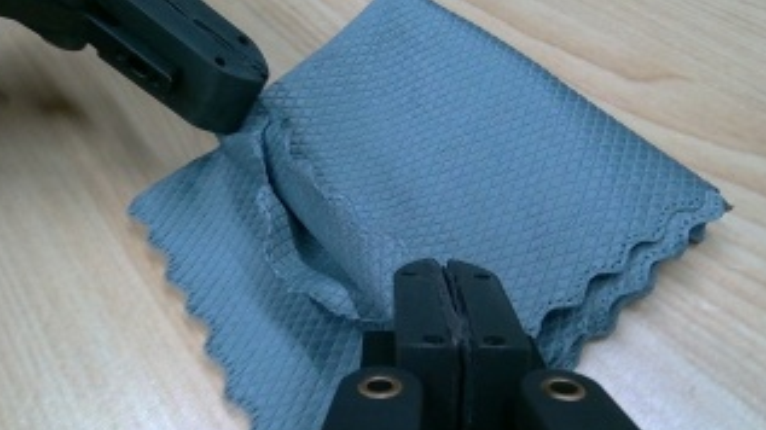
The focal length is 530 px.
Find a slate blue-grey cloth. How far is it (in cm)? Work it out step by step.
Pixel: (419, 150)
Endpoints: (228, 388), (577, 94)
Span in the image = √((577 − 228)² + (388 − 94)²) = 456 px
Real span ≈ 11.8 cm
Distance = focal length × real span ÷ span in the image = 530 × 11.8 ÷ 456 = 13.7 cm
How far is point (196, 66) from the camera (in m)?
0.13
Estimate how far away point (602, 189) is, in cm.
12.2
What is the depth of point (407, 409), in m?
0.07
